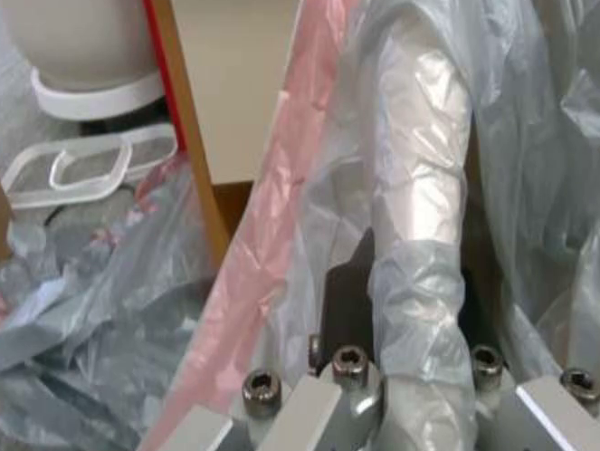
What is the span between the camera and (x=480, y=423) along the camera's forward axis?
92 millimetres

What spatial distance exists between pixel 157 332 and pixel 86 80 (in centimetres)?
62.2

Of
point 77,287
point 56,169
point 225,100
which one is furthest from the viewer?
point 56,169

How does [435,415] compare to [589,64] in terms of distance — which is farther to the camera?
[589,64]

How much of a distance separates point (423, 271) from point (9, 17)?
1.014 metres

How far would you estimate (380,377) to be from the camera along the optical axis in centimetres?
9.6

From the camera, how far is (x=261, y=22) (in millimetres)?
310

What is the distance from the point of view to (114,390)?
16.31 inches

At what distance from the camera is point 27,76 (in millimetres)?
1282

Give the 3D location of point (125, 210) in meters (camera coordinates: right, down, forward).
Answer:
(-0.314, -0.020, 0.844)

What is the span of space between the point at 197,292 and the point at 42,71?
2.232ft

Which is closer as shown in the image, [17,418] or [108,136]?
[17,418]

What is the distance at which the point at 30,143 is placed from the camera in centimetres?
104.8

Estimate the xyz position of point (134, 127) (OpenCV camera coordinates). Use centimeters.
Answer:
(-35.2, -15.8, 100.3)

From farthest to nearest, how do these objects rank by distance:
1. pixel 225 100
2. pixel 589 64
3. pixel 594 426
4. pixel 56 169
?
1. pixel 56 169
2. pixel 225 100
3. pixel 589 64
4. pixel 594 426

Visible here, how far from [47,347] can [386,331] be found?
0.438m

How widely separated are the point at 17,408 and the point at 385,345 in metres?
0.510

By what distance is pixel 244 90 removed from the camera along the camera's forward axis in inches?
13.18

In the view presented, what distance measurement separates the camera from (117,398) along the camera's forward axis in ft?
1.356

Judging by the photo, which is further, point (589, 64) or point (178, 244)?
point (178, 244)

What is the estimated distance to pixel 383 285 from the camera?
0.102m

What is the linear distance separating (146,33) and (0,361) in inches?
23.16

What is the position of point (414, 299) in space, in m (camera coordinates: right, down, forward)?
(0.025, 0.012, 0.096)
